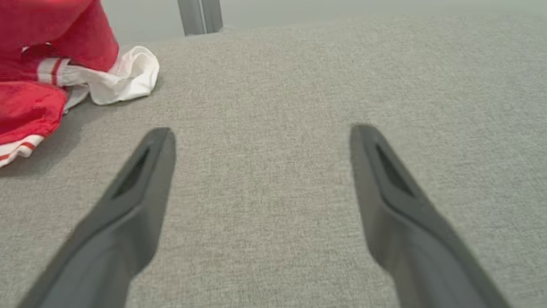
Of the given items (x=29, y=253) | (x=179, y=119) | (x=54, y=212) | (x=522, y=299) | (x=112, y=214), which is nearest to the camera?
(x=112, y=214)

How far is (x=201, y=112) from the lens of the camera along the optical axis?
0.351 metres

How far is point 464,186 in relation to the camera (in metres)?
0.286

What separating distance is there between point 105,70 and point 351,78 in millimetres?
210

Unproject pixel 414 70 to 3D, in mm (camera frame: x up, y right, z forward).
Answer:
(74, 124, 389)

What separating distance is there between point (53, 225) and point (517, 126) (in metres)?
0.326

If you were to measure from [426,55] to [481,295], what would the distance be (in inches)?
14.93

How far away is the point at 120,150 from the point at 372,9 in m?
0.614

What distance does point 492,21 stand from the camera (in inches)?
18.76

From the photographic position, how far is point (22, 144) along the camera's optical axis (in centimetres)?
28.8

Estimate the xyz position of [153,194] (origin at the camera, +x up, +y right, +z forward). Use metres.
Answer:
(-0.008, -0.024, 0.089)

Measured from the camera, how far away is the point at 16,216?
10.92 inches

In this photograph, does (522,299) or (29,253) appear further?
(29,253)

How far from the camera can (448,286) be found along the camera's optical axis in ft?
0.233

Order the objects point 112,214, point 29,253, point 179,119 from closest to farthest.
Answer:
point 112,214, point 29,253, point 179,119

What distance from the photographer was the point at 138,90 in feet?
1.214

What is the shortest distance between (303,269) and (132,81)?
0.732 feet

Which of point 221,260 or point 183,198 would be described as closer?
point 221,260

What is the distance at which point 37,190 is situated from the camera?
29.3 cm

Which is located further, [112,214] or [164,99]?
[164,99]

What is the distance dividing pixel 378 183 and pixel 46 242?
0.781 feet

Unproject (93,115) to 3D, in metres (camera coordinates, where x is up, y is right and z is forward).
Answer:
(0.032, -0.150, 0.355)

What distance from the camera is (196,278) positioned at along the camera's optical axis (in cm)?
24.3
